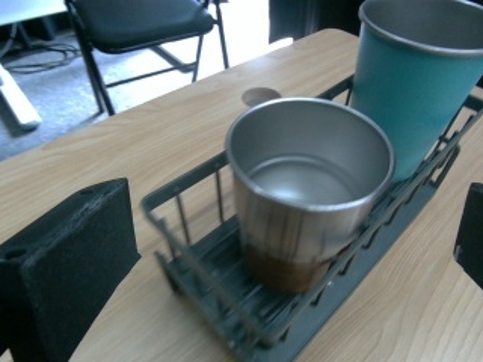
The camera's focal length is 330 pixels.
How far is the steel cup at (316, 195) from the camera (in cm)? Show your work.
Real span ≈ 8.9 cm
Endpoints: (300, 98), (327, 260)
Apparent span = √((327 − 300)² + (260 − 98)²) = 164 px
Depth = focal length × real span ÷ apparent span = 330 × 8.9 ÷ 164 = 17.9 cm
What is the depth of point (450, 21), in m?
0.215
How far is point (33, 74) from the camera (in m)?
1.525
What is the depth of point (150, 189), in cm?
30.1
